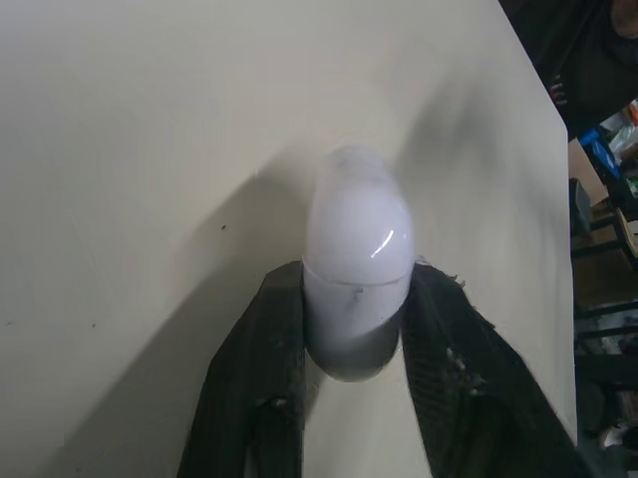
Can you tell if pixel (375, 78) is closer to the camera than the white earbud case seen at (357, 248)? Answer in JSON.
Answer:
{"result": false}
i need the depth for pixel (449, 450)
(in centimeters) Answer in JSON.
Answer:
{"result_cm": 6.4}
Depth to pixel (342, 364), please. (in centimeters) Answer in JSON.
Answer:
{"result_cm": 7.7}
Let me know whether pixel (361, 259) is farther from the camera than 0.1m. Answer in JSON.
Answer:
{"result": false}
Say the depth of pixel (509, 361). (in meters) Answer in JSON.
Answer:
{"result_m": 0.063}
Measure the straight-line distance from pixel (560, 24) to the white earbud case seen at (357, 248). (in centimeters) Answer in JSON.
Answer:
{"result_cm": 108.4}
